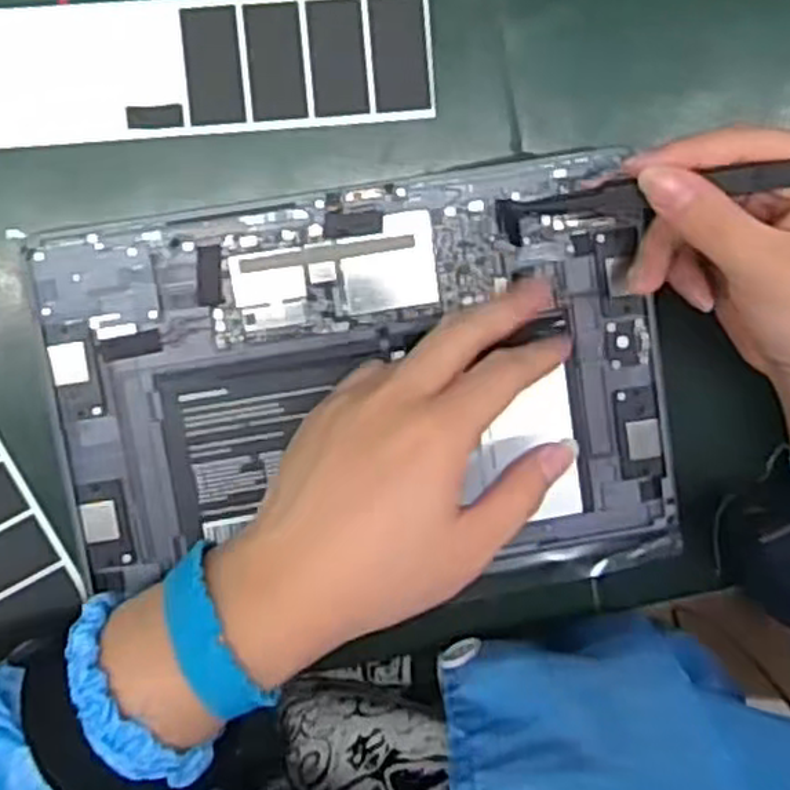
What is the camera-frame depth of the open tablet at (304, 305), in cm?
38.4
